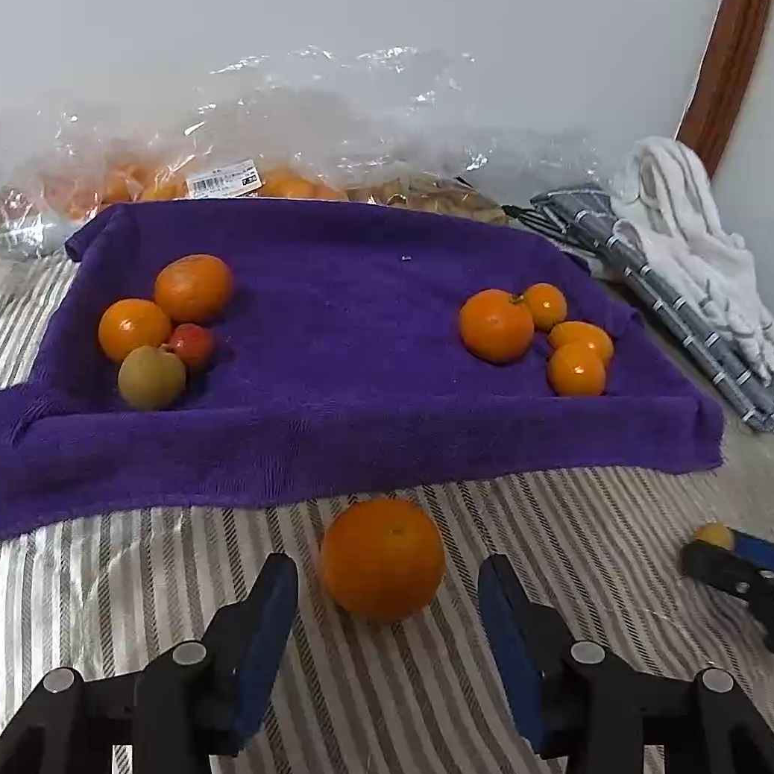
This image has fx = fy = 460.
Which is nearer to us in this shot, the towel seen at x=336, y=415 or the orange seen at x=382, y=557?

the orange

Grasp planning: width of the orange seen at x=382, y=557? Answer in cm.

about 4 cm

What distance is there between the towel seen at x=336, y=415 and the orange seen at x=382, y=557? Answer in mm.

about 49 mm

